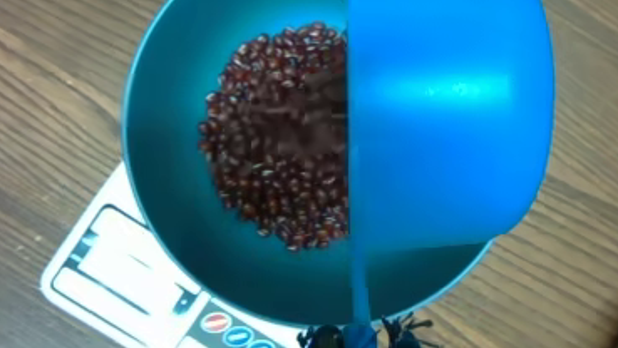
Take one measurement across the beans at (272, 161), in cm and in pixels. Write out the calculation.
Real size ≈ 10.3 cm
Edges: (271, 36), (273, 237)
Size in pixels = √((273 − 271)² + (237 − 36)²) = 201 px
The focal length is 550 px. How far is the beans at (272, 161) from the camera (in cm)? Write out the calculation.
Distance = focal length × real size ÷ size in pixels = 550 × 10.3 ÷ 201 = 28.2 cm
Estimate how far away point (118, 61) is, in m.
0.307
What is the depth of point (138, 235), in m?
0.289
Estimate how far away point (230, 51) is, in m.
0.273
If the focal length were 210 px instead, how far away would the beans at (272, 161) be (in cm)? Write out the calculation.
Distance = focal length × real size ÷ size in pixels = 210 × 10.3 ÷ 201 = 10.8 cm
